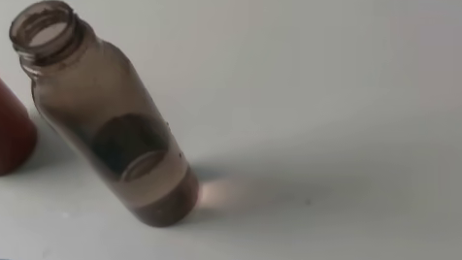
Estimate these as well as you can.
### Can you estimate how wide the bottle near [104, 115] actually is (cm)? Return JSON.
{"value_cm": 6.4}

